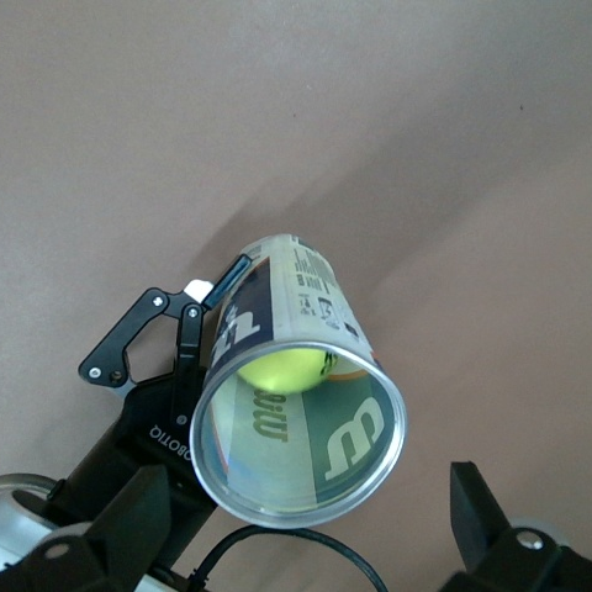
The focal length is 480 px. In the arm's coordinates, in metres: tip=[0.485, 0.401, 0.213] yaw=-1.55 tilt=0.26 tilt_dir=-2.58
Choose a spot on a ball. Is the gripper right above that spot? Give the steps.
Ball: pixel (299, 369)
Where the gripper would land: (296, 359)
Offset right in the picture ~ 0.001 m
Offset up in the picture ~ -0.006 m
Picture right, in the arm's axes = (cos(yaw), sin(yaw)) = (cos(-1.55), sin(-1.55)) = (0.021, -1.000)
Picture up, in the arm's axes = (-sin(yaw), cos(yaw)) = (1.000, 0.021)
Move = offset right * picture right + offset up * picture up = 0.001 * (0.021, -1.000) + (-0.006) * (1.000, 0.021) = (-0.006, -0.001) m
Goal = tip + move = (0.485, 0.401) + (-0.006, -0.001) = (0.479, 0.400) m
Distance to move = sqrt((-0.006)**2 + (-0.001)**2) = 0.006 m
Lined up (within 0.02 m)? 0.006 < 0.02, so yes
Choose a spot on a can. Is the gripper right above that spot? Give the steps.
Can: pixel (299, 422)
Where the gripper would land: (296, 359)
Offset right in the picture ~ -0.001 m
Offset up in the picture ~ -0.024 m
Picture right, in the arm's axes = (cos(yaw), sin(yaw)) = (cos(-1.55), sin(-1.55)) = (0.021, -1.000)
Picture up, in the arm's axes = (-sin(yaw), cos(yaw)) = (1.000, 0.021)
Move = offset right * picture right + offset up * picture up = -0.001 * (0.021, -1.000) + (-0.024) * (1.000, 0.021) = (-0.024, 0.000) m
Goal = tip + move = (0.485, 0.401) + (-0.024, 0.000) = (0.461, 0.401) m
Distance to move = sqrt((-0.024)**2 + 0.000**2) = 0.024 m
Lined up (within 0.02 m)? 0.024 >= 0.02, so no
